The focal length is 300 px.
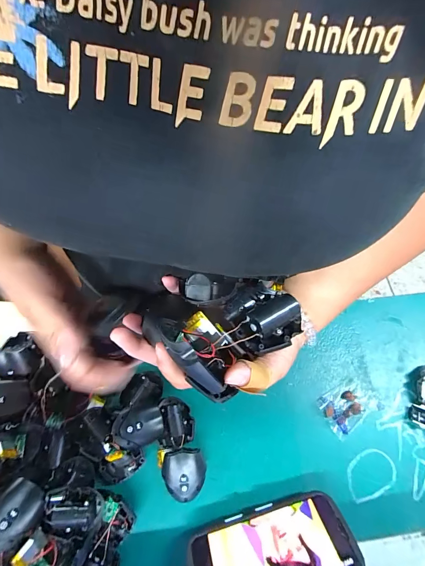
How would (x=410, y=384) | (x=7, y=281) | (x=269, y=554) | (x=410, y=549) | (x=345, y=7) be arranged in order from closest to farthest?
(x=345, y=7) → (x=7, y=281) → (x=269, y=554) → (x=410, y=549) → (x=410, y=384)

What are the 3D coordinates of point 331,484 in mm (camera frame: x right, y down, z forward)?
(152, 256, 382)

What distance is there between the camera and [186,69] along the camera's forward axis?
0.109 metres

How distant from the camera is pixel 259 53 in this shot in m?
0.102

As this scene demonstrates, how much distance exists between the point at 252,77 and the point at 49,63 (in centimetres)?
7.6

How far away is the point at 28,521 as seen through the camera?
31.7cm

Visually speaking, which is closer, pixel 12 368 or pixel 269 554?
pixel 269 554

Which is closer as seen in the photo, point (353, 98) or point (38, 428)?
point (353, 98)

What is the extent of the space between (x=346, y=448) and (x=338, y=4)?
1.496ft

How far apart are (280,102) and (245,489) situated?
0.424 m

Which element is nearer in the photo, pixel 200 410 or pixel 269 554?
pixel 269 554

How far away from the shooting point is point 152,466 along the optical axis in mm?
392

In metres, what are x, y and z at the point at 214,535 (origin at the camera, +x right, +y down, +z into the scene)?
(0.002, 0.283, 0.337)

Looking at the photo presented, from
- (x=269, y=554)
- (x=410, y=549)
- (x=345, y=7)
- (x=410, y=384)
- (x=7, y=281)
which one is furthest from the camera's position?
(x=410, y=384)

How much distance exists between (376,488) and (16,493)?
16.75 inches

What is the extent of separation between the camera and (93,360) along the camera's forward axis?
26.8cm

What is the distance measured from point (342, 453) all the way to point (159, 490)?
24.3cm

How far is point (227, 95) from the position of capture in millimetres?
111

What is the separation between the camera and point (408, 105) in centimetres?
11.4

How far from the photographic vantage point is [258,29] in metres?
0.098

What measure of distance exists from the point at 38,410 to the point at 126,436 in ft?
0.365

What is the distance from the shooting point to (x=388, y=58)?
10.6 centimetres

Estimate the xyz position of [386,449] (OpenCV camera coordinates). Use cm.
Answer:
(23.3, 22.3, 40.1)
